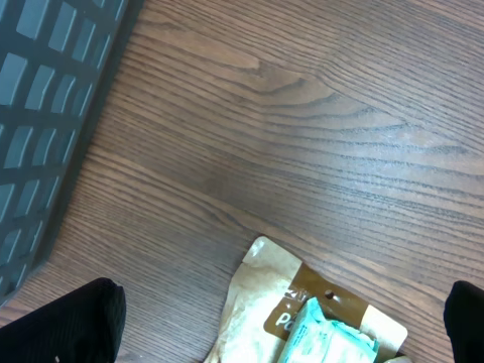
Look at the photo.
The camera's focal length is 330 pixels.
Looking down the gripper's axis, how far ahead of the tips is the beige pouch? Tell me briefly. Around 133 mm forward.
